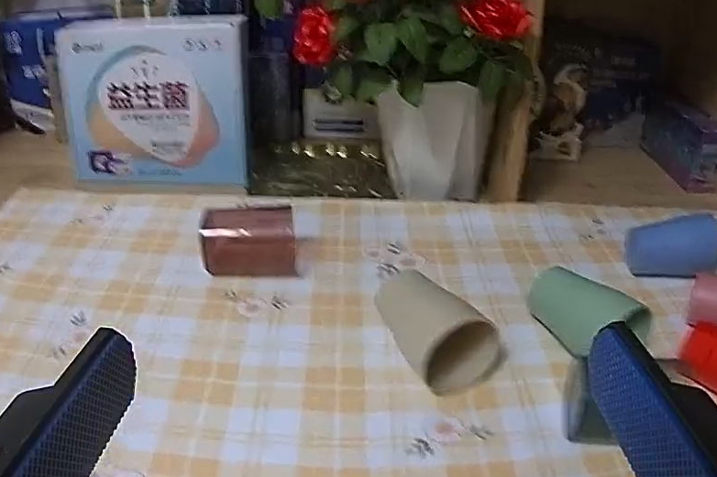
**Question:** Which side should I shove the green cup at (573, 304) from, left or right, so it slides out of the frame across the closer side edge?
**Answer:** left

**Question:** If the camera were centred on the blue cup at (685, 246) and should pan to centre the green cup at (573, 304), which pan direction would be an error, left or right?
**Answer:** right

**Question:** If the blue cup at (685, 246) is towed to the right on screen, is it being pulled toward the beige cup at (420, 308)?
**Answer:** no

